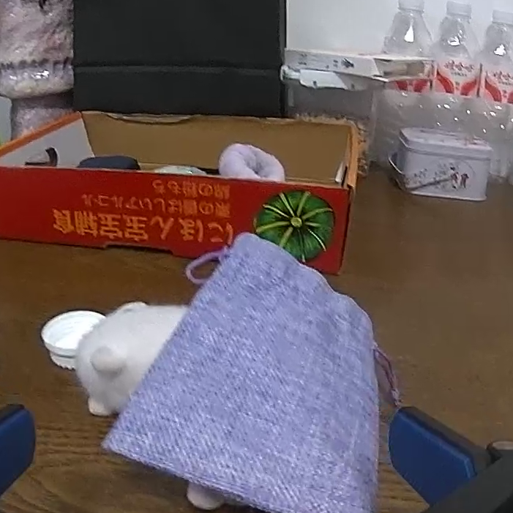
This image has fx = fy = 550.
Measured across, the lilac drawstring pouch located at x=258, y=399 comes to 9 cm.
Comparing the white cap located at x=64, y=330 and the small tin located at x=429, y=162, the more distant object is the small tin.
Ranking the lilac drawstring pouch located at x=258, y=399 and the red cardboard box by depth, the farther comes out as the red cardboard box.
